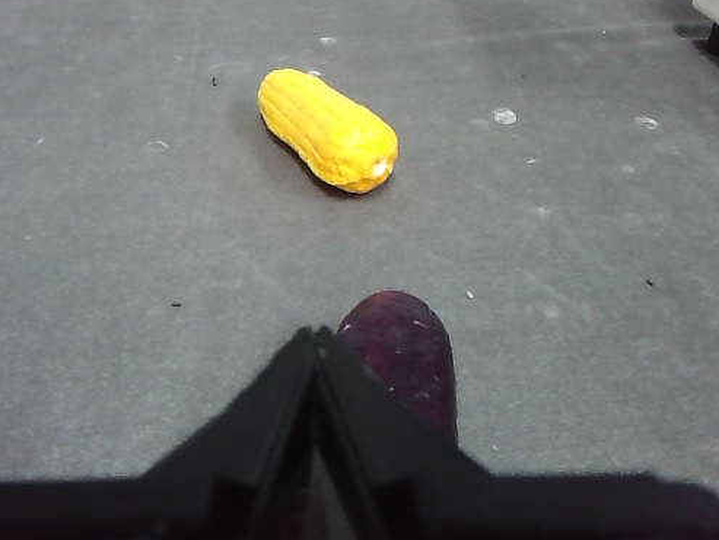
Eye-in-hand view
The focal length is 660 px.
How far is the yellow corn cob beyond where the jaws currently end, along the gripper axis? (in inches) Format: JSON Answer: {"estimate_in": 9.9}
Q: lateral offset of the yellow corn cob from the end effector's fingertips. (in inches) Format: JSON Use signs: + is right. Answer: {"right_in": 0.3}
